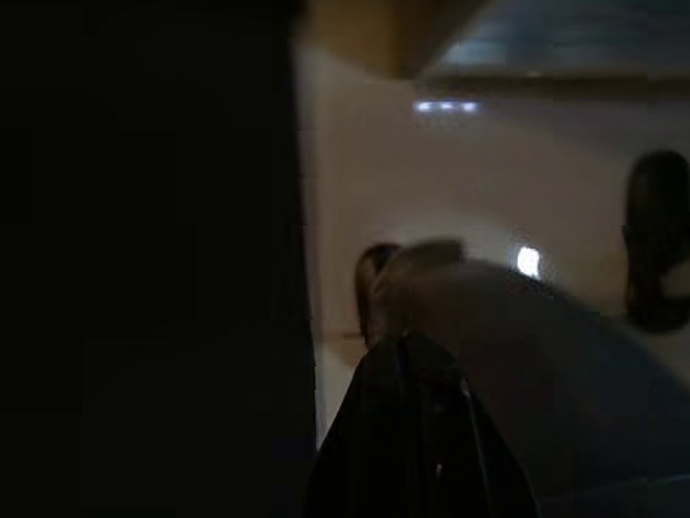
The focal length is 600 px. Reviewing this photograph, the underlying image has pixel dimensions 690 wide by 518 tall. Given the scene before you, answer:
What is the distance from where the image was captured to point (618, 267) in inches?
24.66

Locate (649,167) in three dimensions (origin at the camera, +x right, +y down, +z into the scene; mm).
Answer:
(315, -95, 610)

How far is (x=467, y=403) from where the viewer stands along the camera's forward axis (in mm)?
83

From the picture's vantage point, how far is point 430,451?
3.05 inches

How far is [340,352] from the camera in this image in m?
0.609

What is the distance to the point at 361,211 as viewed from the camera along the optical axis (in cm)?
60.0

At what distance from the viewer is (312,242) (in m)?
0.592

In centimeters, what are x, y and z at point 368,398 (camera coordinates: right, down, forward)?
(0.4, 2.1, 8.8)

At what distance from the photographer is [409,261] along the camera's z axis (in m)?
0.383

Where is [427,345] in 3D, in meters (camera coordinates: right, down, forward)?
(0.014, 0.015, 0.102)

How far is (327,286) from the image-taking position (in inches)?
23.62

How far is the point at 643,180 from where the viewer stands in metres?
0.611
